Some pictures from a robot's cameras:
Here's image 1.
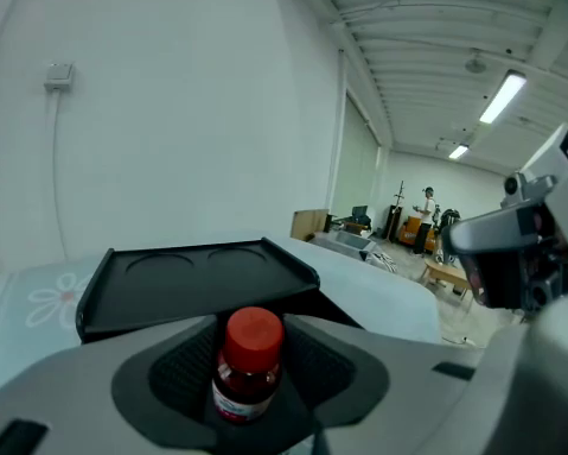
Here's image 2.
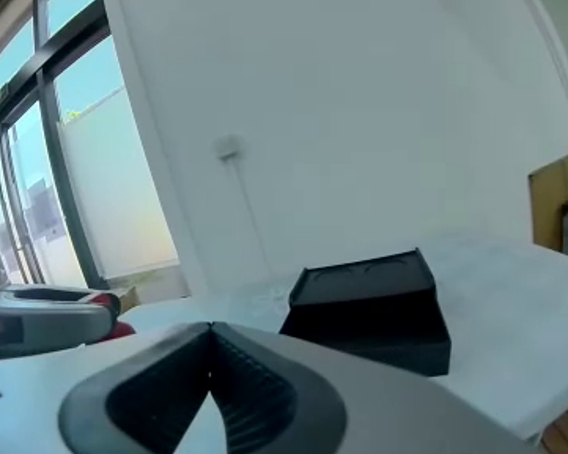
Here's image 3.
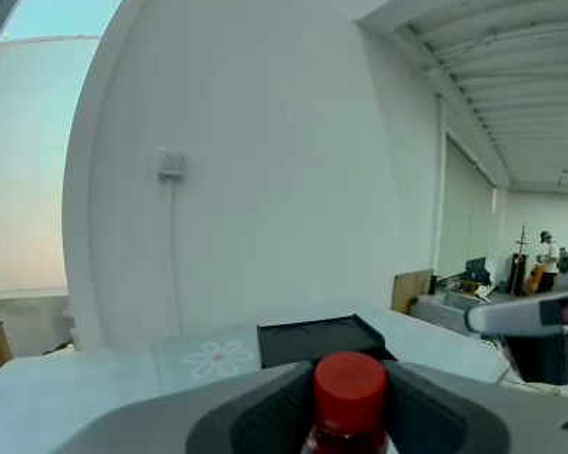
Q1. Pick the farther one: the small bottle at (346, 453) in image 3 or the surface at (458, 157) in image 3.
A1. The surface at (458, 157) in image 3

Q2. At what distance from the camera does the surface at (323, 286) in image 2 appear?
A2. 0.47 metres

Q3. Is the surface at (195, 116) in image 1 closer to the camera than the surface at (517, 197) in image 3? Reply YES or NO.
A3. YES

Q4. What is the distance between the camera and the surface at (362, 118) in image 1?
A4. 2.74 metres

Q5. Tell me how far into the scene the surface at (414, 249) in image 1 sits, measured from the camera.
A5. 4.05 metres

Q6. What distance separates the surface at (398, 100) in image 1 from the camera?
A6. 2.43 metres

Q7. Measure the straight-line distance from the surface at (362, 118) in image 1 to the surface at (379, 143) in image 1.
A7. 1.56 metres

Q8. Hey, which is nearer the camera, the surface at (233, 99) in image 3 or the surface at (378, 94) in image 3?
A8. The surface at (233, 99) in image 3

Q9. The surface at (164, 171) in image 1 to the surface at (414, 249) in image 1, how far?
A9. 5.13 metres

